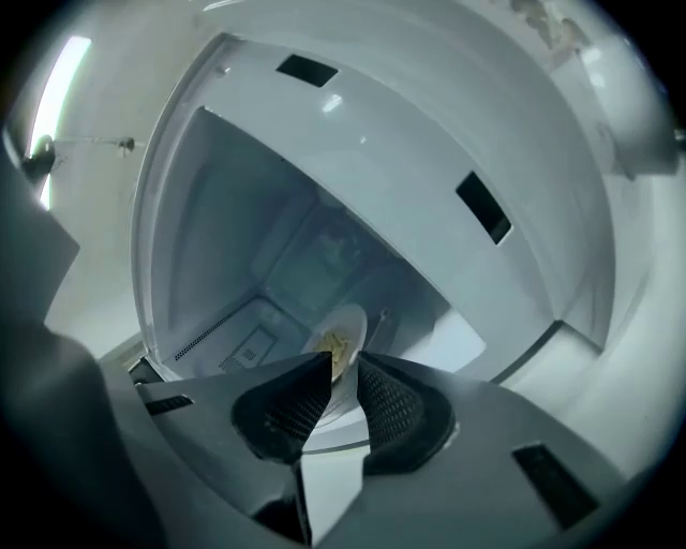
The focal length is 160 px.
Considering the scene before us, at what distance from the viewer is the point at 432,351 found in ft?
0.274

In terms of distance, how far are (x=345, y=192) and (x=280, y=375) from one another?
0.260 ft

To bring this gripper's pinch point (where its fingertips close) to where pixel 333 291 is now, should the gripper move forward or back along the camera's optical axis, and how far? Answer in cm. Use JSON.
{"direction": "forward", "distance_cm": 24.1}

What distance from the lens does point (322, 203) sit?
0.283m

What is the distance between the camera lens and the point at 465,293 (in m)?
0.051

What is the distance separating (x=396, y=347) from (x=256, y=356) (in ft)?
0.924

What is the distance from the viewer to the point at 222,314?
24.4 centimetres

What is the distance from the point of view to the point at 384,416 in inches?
2.70

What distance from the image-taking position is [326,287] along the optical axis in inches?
13.72

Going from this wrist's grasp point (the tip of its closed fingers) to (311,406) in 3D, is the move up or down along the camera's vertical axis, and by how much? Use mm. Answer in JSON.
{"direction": "down", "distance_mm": 22}

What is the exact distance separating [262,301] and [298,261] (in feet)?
0.441

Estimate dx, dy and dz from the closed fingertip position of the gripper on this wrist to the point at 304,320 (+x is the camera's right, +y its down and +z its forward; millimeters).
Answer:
(-91, 57, 278)

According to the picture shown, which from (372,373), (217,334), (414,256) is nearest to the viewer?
(414,256)

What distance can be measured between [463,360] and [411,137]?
0.310 feet

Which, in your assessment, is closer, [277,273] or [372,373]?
[372,373]

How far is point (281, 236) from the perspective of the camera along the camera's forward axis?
0.296m

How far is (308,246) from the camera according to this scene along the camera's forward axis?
32.0 cm

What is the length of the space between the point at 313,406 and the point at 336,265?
267 mm

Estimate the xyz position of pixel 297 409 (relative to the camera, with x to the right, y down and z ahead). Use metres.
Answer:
(-0.023, 0.064, 0.063)

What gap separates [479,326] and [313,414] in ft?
0.329

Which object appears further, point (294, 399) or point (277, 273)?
point (277, 273)

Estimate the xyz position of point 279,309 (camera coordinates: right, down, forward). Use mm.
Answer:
(-158, 82, 372)

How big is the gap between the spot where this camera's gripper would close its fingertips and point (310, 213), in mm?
258

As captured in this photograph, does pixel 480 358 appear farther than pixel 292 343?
No

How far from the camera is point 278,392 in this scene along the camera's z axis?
5.2cm

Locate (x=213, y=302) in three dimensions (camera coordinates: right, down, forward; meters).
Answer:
(-0.201, 0.042, 0.207)

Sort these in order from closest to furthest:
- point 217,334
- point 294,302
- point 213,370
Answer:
point 213,370, point 217,334, point 294,302
